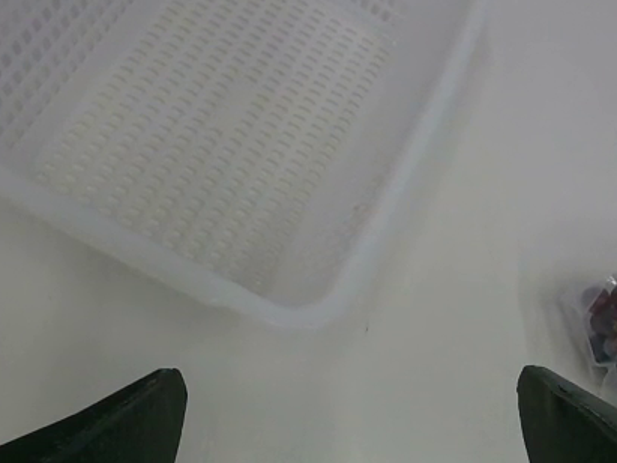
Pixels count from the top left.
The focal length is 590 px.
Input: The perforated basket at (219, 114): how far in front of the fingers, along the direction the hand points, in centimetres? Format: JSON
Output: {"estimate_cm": 31.1}
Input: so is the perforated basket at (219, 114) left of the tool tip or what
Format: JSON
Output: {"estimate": true}
